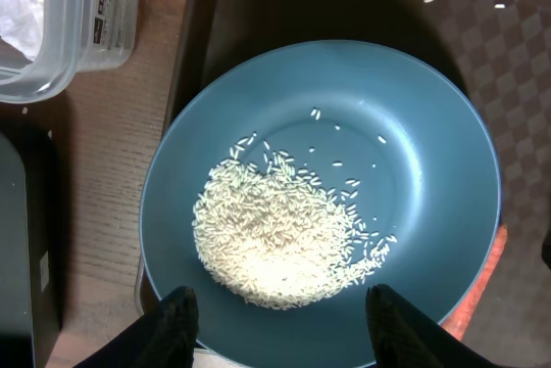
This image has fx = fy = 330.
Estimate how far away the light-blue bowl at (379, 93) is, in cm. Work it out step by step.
Real size ≈ 19.9 cm
Edges: (141, 204), (499, 204)
Apparent size = 499 - 141 = 358 px
Depth = focal length × real size / apparent size = 330 × 19.9 / 358 = 18.3 cm
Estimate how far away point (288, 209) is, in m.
0.222
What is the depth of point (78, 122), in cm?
19.5
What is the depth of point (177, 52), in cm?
18.9
